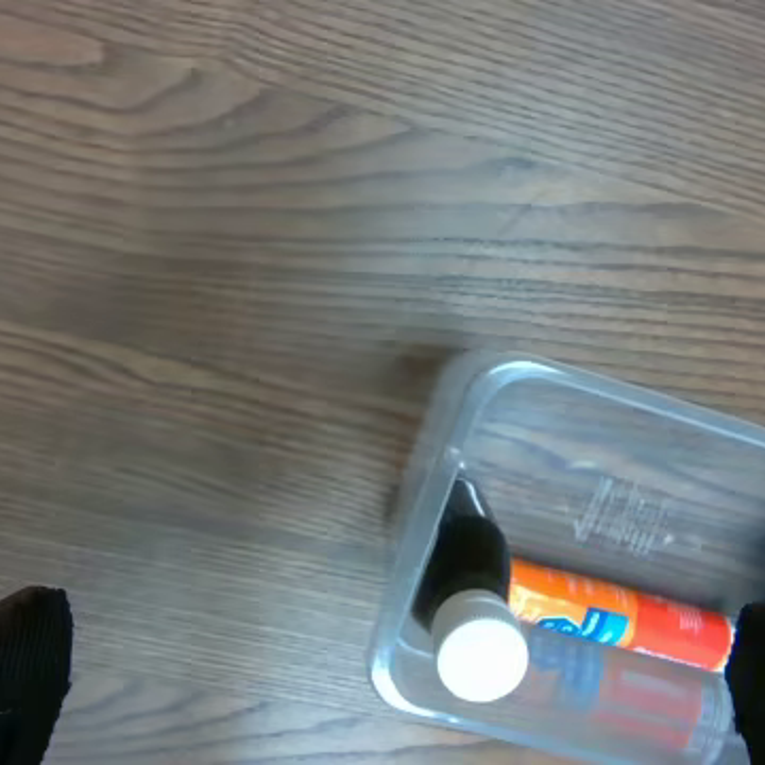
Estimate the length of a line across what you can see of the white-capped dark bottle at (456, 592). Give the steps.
Actual size ≈ 3.2 cm
Edges: (416, 600), (506, 583)
Apparent size = √((506 - 416)² + (600 - 583)²) = 92 px
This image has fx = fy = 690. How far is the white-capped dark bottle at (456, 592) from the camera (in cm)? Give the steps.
Depth = focal length × actual size / apparent size = 690 × 3.2 / 92 = 24.0 cm
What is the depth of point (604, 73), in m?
0.300
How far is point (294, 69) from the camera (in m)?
0.289
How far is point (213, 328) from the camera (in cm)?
30.7
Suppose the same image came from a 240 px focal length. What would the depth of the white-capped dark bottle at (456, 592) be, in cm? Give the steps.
Depth = focal length × actual size / apparent size = 240 × 3.2 / 92 = 8.3 cm
